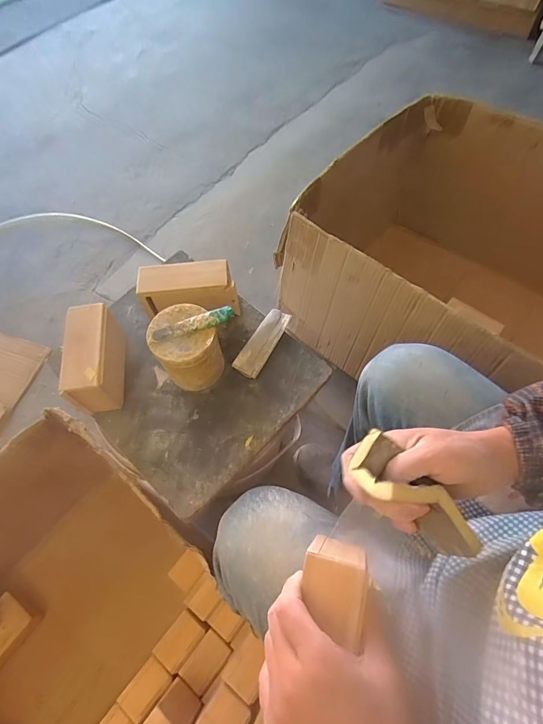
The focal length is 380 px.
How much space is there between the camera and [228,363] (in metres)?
0.538

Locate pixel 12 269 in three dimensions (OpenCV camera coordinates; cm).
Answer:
(-76.7, -27.3, 112.9)

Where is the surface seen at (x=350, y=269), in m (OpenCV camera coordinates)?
(0.136, -0.158, 0.657)

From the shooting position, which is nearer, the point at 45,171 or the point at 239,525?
the point at 239,525

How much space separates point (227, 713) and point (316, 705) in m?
0.330

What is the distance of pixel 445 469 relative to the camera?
11.45 inches

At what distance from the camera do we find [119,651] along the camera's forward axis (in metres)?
0.713

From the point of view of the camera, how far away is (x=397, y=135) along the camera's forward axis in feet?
2.545

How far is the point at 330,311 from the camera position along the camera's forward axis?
738mm

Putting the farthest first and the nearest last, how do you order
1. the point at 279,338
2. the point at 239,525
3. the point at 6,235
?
the point at 6,235
the point at 279,338
the point at 239,525

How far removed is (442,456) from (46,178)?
1468 mm

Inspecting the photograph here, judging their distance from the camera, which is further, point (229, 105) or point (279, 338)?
point (229, 105)

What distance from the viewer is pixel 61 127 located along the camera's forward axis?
140.4 centimetres

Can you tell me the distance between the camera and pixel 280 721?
24.1 centimetres

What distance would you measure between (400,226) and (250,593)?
935 mm

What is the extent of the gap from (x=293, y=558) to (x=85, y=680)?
0.639 m

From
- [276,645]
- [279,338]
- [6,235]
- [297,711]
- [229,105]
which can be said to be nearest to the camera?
[297,711]

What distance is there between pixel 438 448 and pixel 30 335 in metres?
1.070

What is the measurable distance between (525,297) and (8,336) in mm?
1355

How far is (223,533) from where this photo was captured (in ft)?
1.360

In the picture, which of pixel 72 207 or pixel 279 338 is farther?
pixel 72 207

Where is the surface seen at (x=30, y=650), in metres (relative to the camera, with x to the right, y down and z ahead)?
(-0.466, 0.559, 0.710)

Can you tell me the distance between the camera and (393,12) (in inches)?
52.00
